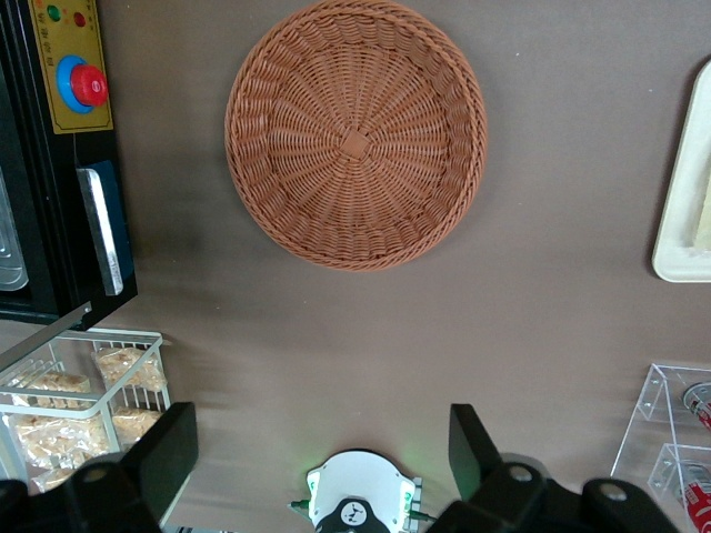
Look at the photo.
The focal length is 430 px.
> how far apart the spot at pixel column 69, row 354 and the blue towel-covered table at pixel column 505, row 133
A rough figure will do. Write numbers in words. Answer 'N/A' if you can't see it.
N/A
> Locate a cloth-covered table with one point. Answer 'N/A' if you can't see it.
N/A
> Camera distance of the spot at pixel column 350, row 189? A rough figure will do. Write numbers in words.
Five hundred thirty-seven millimetres
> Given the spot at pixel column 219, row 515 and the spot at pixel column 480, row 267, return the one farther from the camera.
The spot at pixel column 219, row 515
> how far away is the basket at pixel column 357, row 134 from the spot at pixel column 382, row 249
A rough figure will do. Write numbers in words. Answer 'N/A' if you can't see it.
One hundred forty millimetres
